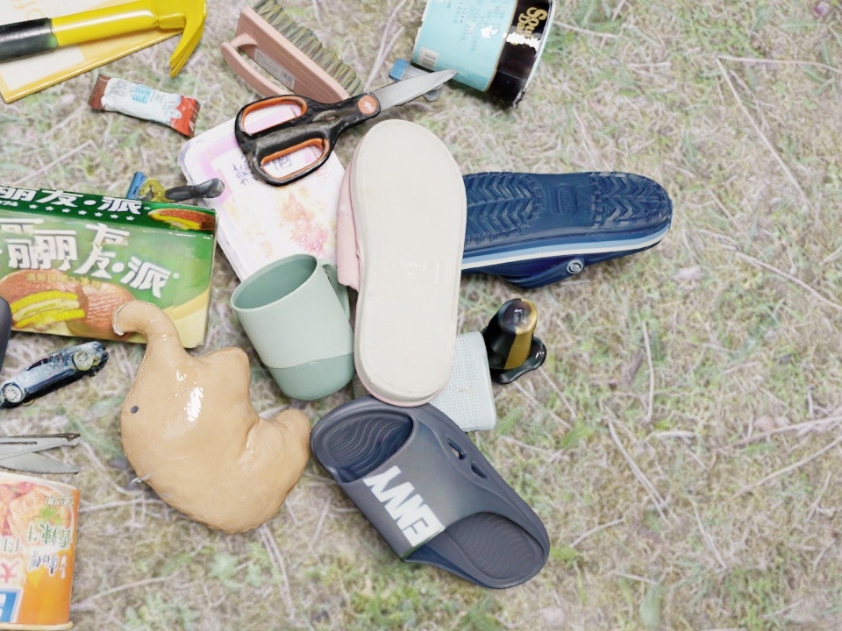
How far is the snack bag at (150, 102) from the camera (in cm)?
78.0
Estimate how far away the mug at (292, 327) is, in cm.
70.1
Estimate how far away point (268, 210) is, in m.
0.736
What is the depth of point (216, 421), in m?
0.647
